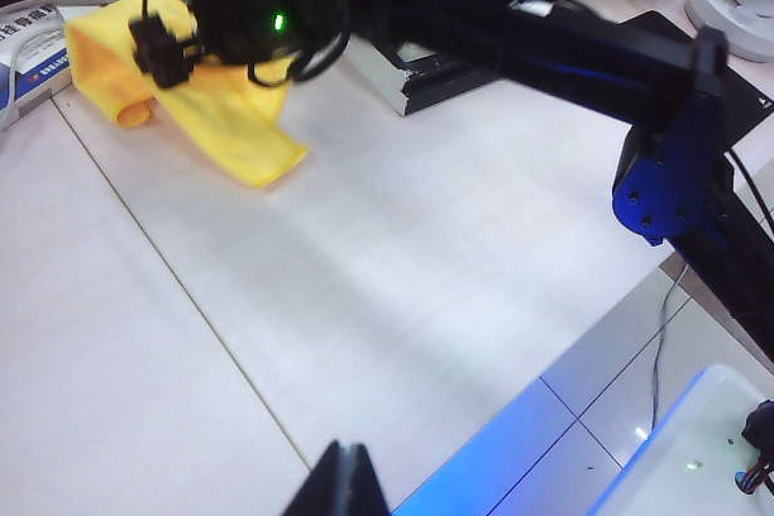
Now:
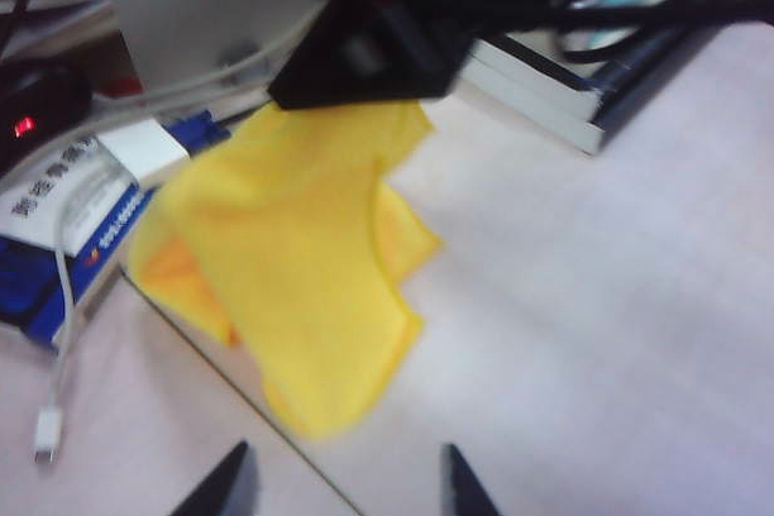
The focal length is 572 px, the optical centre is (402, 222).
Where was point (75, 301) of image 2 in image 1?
[15, 99]
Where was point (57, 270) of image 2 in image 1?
[8, 78]
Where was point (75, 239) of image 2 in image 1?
[24, 65]
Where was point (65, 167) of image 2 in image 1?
[29, 21]
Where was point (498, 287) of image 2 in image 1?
[301, 171]
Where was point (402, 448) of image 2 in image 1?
[202, 234]
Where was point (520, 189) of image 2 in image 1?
[342, 121]
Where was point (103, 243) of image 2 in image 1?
[43, 72]
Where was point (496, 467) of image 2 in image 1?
[256, 257]
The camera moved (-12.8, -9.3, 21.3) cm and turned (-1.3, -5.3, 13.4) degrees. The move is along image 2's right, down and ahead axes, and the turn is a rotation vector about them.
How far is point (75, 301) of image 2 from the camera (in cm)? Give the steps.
Match in image 1: (15, 99)
Lens distortion: small
With the camera's turn undone = (15, 99) rotated by (1.3, 5.3, -13.4) degrees = (68, 175)
Shift in y = 175 - 301 = -126 px
Pixels from centre = 175 - 222 = -47 px
Depth = (focal length × move down - pixels from centre × move ahead) / shift = (572 × (-9.3) - (-47) × 21.3) / (-126) = (-5319.6 - (-1001.1)) / (-126) = -4318.5 / (-126) = 34.3 cm
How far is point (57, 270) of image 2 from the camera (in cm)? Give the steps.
Match in image 1: (8, 78)
Lens distortion: small
With the camera's turn undone = (8, 78) rotated by (1.3, 5.3, -13.4) degrees = (58, 157)
Shift in y = 157 - 270 = -113 px
Pixels from centre = 157 - 222 = -65 px
Depth = (focal length × move down - pixels from centre × move ahead) / shift = (572 × (-9.3) - (-65) × 21.3) / (-113) = (-5319.6 - (-1384.5)) / (-113) = -3935.1 / (-113) = 34.8 cm
